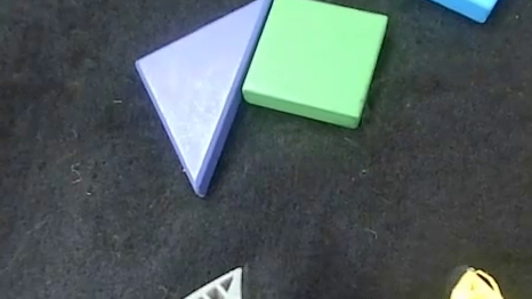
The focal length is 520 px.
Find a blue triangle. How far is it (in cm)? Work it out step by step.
Location: (192, 77)
Edge pixels: (136, 64), (240, 97)
Size in pixels = √((240 − 136)² + (97 − 64)²) = 109 px
Real size ≈ 3.5 cm
Depth = focal length × real size / size in pixels = 520 × 3.5 / 109 = 16.7 cm
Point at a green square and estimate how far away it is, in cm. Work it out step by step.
Location: (314, 59)
Edge pixels: (258, 44), (372, 73)
Size in pixels = √((372 − 258)² + (73 − 44)²) = 118 px
Real size ≈ 3.6 cm
Depth = focal length × real size / size in pixels = 520 × 3.6 / 118 = 15.9 cm
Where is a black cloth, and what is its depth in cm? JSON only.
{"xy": [65, 227], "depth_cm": 16.4}
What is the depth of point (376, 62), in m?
0.165
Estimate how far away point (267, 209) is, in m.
0.160
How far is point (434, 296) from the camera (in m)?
0.152
